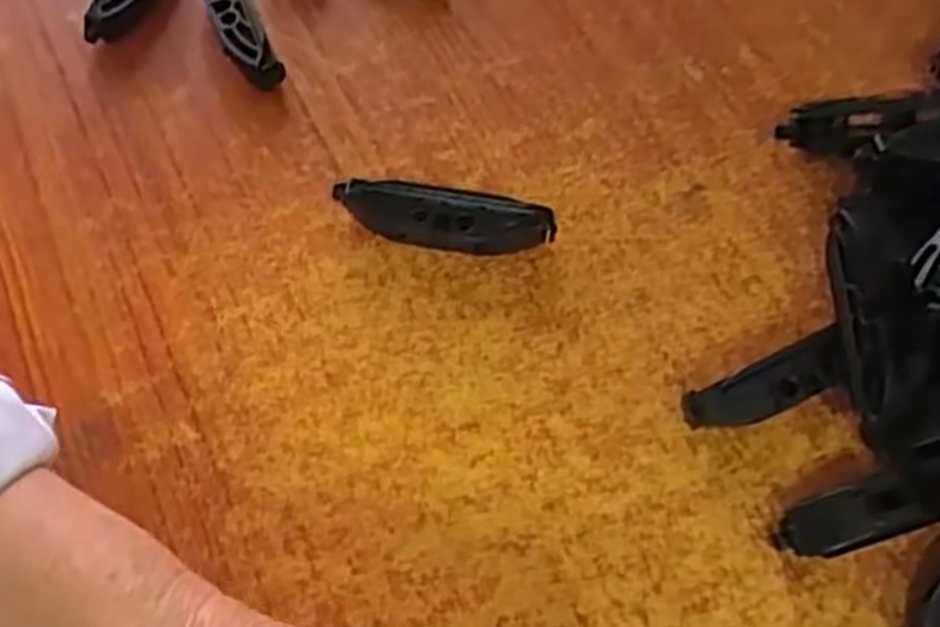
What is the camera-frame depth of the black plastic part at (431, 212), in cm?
34.5
